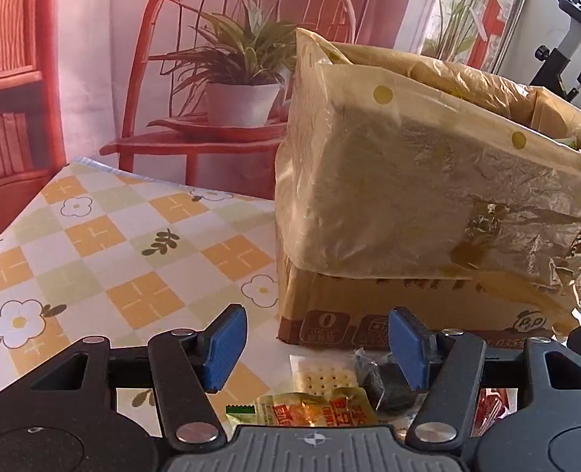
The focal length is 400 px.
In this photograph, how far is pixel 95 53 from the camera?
50.1 cm

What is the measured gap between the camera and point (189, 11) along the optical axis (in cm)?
53.3

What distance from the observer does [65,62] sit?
480 millimetres

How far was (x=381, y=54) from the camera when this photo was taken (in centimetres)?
37.3

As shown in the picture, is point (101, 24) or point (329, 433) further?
point (101, 24)

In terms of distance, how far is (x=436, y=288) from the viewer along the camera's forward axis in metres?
0.30

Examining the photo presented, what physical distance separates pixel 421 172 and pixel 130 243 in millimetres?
306

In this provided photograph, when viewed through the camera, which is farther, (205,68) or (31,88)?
(205,68)

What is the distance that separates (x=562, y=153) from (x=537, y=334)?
8.65 inches

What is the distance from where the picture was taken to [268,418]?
0.27m

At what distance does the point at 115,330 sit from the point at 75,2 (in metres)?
0.44

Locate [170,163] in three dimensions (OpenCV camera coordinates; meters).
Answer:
(-0.217, -0.129, 0.698)

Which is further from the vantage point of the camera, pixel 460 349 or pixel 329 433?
pixel 460 349

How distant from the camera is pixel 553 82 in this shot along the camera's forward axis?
0.99 meters

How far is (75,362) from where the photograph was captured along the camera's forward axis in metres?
0.09

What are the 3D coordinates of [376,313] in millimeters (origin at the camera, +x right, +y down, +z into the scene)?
(68, 62, 311)

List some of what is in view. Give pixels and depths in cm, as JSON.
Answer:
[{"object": "checkered tablecloth", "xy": [118, 253], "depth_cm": 39.0}, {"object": "dark packet", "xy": [394, 388], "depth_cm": 29.6}, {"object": "cardboard box", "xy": [437, 199], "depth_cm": 24.3}, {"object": "yellow packet", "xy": [313, 410], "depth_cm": 26.9}, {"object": "cracker packet", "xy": [324, 377], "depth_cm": 30.1}]

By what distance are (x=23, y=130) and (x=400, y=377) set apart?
597mm
